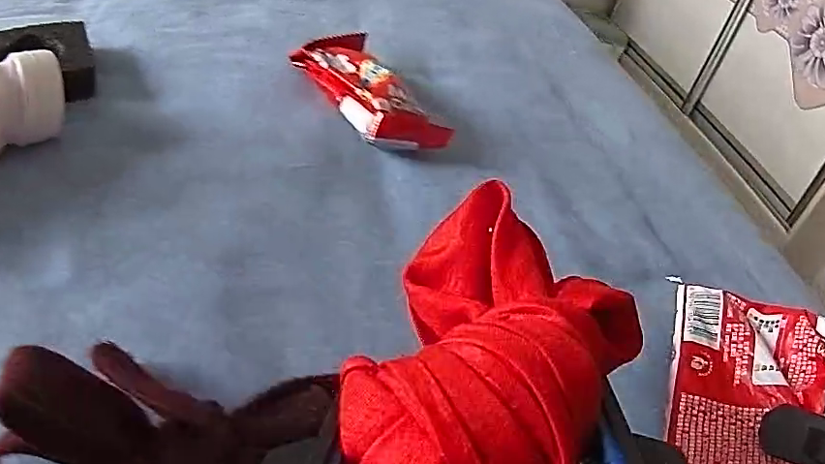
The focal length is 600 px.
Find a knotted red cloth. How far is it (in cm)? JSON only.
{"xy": [473, 444], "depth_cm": 8.9}
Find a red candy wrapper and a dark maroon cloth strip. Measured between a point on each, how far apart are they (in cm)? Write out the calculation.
Red candy wrapper: at (376, 95), depth ≈ 26.5 cm
Dark maroon cloth strip: at (114, 434), depth ≈ 11.4 cm
Offset in the image plane ≈ 11.9 cm
Depth offset = 26.5 - 11.4 = 15.1 cm
Total distance = √(offset in the image plane² + depth offset²) = √(11.9² + 15.1²) = 19.2 cm
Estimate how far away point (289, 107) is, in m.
0.277
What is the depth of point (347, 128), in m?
0.278
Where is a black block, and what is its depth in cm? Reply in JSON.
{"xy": [76, 60], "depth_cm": 22.6}
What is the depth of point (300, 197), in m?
0.228
